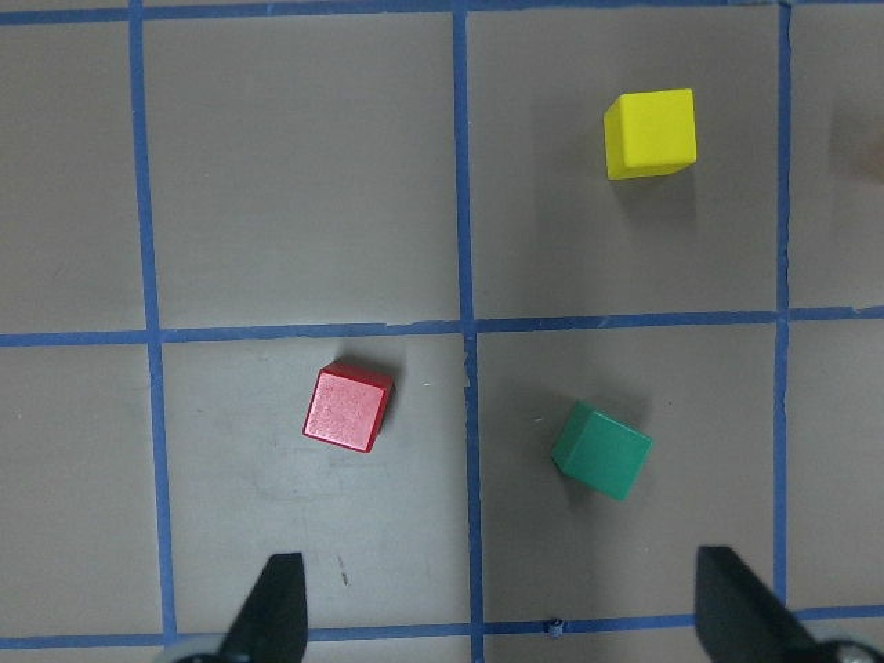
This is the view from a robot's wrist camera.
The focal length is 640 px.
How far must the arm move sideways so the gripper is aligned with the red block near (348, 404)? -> With respect to the gripper tips, the lateral displacement of the red block near (348, 404) is 3.2 inches to the left.
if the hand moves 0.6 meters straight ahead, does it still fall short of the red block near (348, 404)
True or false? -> False
